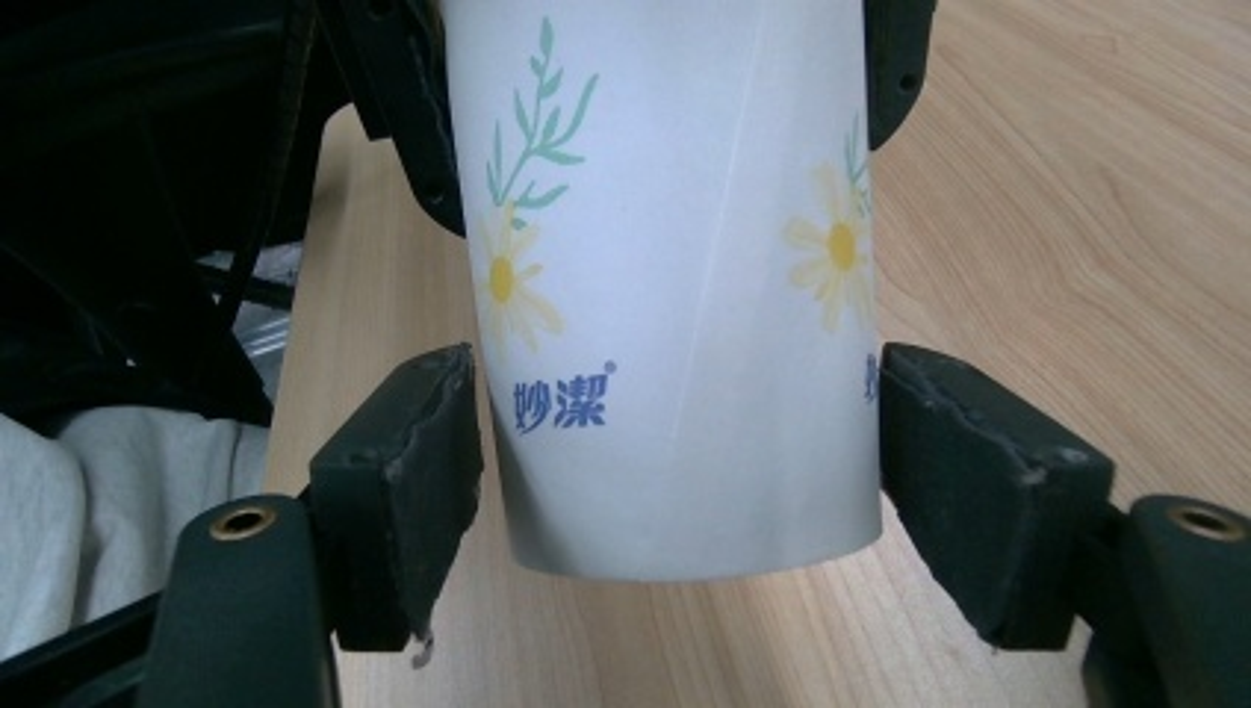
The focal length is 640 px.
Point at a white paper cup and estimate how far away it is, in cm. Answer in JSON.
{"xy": [662, 140], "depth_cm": 6.4}
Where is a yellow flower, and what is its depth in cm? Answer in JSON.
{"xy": [830, 272], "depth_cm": 6.9}
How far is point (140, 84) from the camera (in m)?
0.27
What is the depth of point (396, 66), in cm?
9.0
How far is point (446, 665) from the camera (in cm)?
18.7
